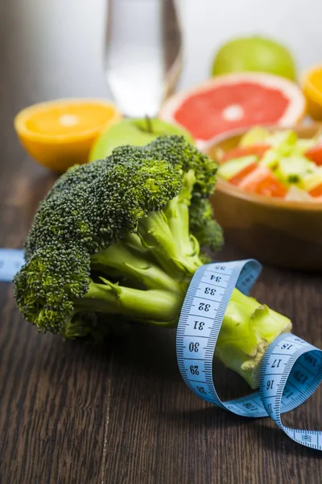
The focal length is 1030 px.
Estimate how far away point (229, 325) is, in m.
0.546
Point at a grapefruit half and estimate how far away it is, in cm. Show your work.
Pixel: (235, 105)
Edges: (159, 114), (303, 95)
Span in the image = sqrt((303 - 159)^2 + (114 - 95)^2) = 145 px
Real span ≈ 11.5 cm
Distance from the camera = focal length * real span / span in the image = 1030 * 11.5 / 145 = 81.7 cm
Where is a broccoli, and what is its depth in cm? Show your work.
Pixel: (132, 252)
Edges: (38, 210), (289, 322)
Span in the image = sqrt((289 - 38)^2 + (322 - 210)^2) = 275 px
Real span ≈ 14.8 cm
Distance from the camera = focal length * real span / span in the image = 1030 * 14.8 / 275 = 55.4 cm
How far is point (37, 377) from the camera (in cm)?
57.1
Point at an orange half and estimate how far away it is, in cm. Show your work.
Pixel: (63, 130)
Edges: (21, 143), (120, 113)
Span in the image = sqrt((120 - 21)^2 + (143 - 113)^2) = 103 px
Real span ≈ 7.9 cm
Distance from the camera = focal length * real span / span in the image = 1030 * 7.9 / 103 = 79.0 cm
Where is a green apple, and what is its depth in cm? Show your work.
Pixel: (133, 135)
Edges: (92, 146), (183, 128)
Span in the image = sqrt((183 - 92)^2 + (146 - 128)^2) = 93 px
Real span ≈ 6.2 cm
Distance from the camera = focal length * real span / span in the image = 1030 * 6.2 / 93 = 68.7 cm
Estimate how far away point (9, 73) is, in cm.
97.3
